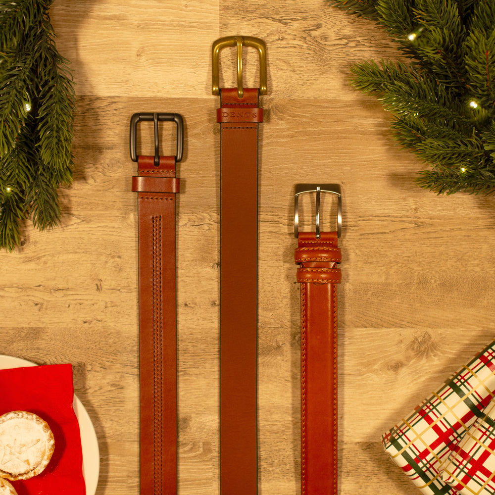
What is the distance between the camera and the black belt buckle seen at (157,142) (mm)?
Answer: 463 millimetres
the depth at the brass belt buckle seen at (239,61) (mm)?
Answer: 457 millimetres
Looking at this photo, what's the depth of the surface at (294,410) (mm)?
Answer: 478 millimetres
Measure the black belt buckle seen at (157,142) to the brass belt buckle seen at (239,61), straight line. I need it in mm.
Answer: 107 millimetres
